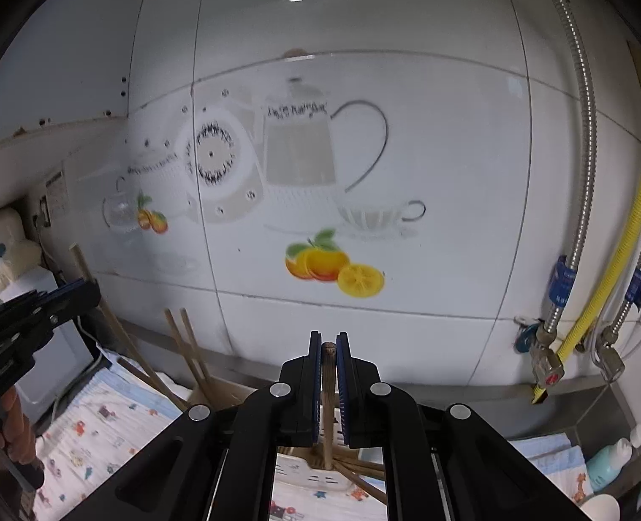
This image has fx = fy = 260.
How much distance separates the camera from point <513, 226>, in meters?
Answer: Approximately 0.192 metres.
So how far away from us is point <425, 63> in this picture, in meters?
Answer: Estimated at 0.158 metres.
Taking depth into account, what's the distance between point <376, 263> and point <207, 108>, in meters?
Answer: ~0.234 metres
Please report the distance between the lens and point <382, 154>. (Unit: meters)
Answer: 0.202 metres or so.
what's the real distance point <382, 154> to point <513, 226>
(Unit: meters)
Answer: It comes to 0.139 metres.
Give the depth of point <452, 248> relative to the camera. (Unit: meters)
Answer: Its depth is about 0.217 metres.
